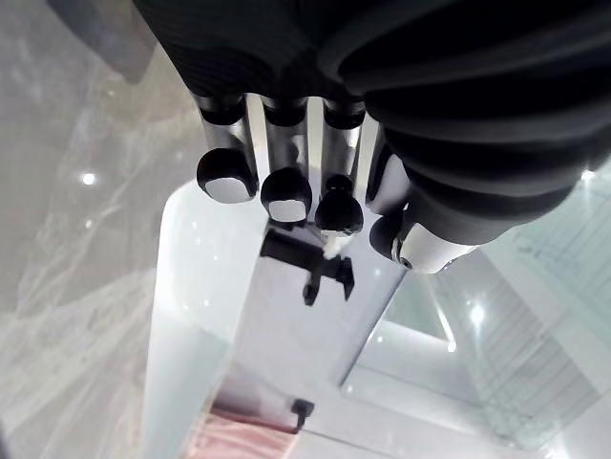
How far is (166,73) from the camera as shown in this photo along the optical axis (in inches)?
3.59

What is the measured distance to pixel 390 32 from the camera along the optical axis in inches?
1.93

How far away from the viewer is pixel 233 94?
3.22 inches

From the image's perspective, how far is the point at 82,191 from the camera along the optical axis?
74 millimetres

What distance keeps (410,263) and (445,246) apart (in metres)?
0.020

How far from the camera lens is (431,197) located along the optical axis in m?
0.063

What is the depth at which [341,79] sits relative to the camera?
2.43 inches

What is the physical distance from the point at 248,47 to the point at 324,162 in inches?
2.55

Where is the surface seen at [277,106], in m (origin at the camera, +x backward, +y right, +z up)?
(-0.090, -0.012, 0.042)

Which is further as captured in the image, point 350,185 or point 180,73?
point 350,185

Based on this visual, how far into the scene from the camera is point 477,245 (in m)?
0.074

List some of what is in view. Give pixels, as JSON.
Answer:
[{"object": "black faucet", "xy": [310, 263]}]

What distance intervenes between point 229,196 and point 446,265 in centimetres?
7.9

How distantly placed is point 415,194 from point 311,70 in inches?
1.55

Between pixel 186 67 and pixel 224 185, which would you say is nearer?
pixel 186 67

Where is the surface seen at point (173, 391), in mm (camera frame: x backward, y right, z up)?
(-428, -213, -227)

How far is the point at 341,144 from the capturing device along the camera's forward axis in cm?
11.1

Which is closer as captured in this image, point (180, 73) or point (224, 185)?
point (180, 73)
